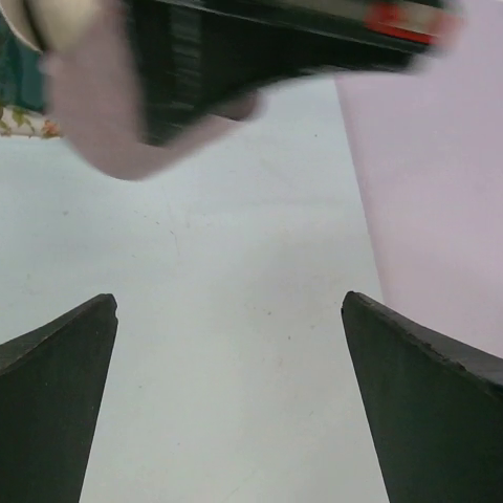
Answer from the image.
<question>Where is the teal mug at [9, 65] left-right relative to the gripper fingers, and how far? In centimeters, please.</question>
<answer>Left by 16.2 cm.</answer>
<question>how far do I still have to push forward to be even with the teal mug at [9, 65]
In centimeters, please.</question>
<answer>21.4 cm.</answer>
